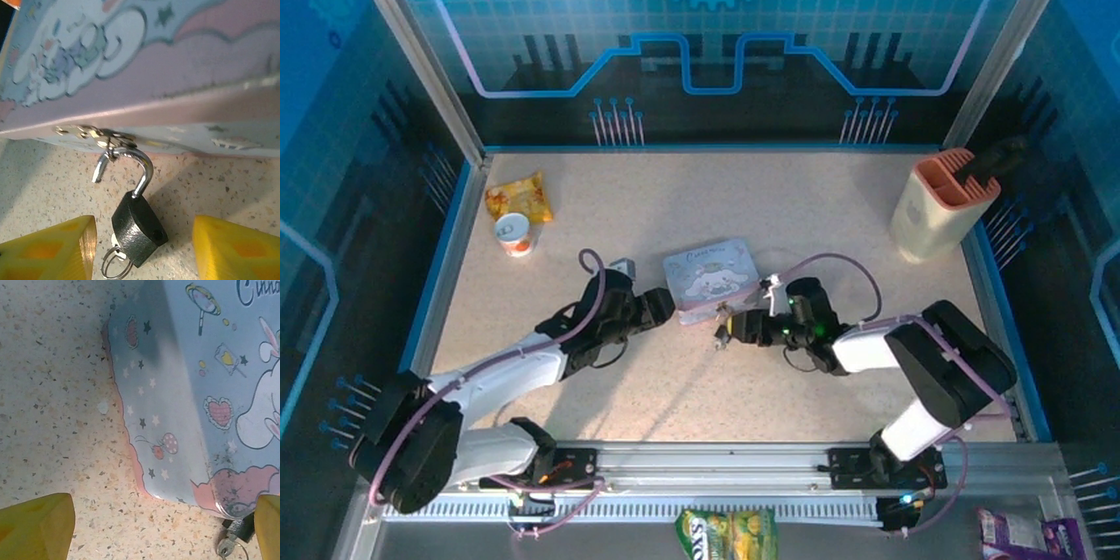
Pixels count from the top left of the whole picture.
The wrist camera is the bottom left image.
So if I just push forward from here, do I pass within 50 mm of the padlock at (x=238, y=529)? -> No
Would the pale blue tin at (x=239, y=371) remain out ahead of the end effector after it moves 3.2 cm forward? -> Yes
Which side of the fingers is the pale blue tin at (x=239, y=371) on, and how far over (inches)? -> Maybe 1.5 in right.
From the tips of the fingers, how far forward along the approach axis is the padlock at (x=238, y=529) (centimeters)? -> 8.0 cm or so.
